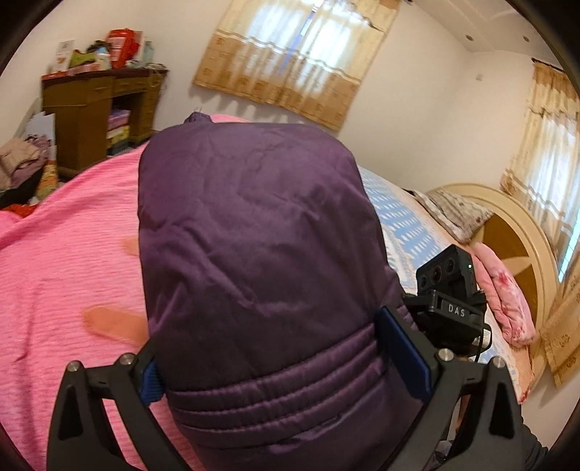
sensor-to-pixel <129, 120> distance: 1.37m
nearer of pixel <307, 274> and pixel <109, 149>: pixel <307, 274>
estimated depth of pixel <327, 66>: 1.50m
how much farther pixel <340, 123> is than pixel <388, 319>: 1.78m
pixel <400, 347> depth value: 0.08m
